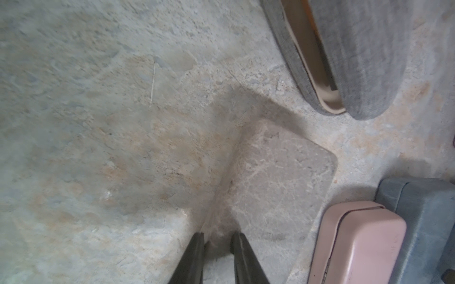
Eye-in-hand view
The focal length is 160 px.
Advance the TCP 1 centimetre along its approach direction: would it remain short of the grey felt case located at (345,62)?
Yes
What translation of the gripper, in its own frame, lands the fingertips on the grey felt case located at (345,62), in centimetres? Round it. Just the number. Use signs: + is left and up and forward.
-6, 9, 2
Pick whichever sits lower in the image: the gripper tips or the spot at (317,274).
The spot at (317,274)
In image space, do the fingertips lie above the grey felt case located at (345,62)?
No
